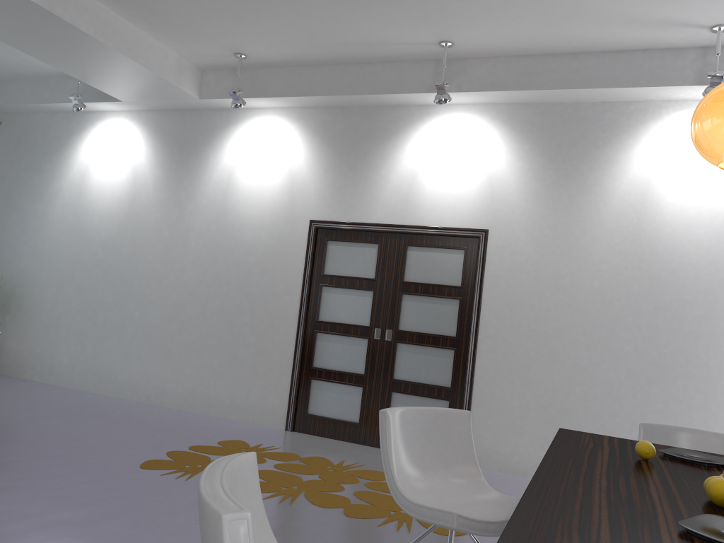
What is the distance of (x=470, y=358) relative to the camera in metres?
5.46

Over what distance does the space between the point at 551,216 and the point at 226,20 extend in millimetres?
3192

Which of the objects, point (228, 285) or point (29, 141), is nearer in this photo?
point (228, 285)

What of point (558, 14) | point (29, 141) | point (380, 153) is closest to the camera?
point (558, 14)

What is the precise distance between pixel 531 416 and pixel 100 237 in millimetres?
5051

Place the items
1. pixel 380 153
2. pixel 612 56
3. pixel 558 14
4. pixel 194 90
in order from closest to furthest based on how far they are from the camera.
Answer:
1. pixel 558 14
2. pixel 612 56
3. pixel 380 153
4. pixel 194 90

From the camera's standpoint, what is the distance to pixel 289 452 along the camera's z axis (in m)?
5.18

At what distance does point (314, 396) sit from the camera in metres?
6.01

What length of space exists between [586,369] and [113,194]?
534 centimetres

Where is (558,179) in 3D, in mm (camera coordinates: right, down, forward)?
(1676, -782, 5358)

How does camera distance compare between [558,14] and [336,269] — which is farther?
[336,269]

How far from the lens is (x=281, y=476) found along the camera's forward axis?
14.4 ft

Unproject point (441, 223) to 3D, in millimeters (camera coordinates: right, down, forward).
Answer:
(722, -433, 5692)

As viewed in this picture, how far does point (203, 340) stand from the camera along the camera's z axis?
649cm

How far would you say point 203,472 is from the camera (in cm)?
145

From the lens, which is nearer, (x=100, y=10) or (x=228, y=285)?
(x=100, y=10)

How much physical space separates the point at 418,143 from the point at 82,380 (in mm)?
4541

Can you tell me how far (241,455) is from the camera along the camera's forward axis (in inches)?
63.9

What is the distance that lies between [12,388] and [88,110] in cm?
324

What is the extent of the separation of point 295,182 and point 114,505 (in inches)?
143

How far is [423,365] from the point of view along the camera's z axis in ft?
18.6

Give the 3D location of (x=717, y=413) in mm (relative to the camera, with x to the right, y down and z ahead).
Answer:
(2694, 1080, 4754)

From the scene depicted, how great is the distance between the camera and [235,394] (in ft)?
20.6
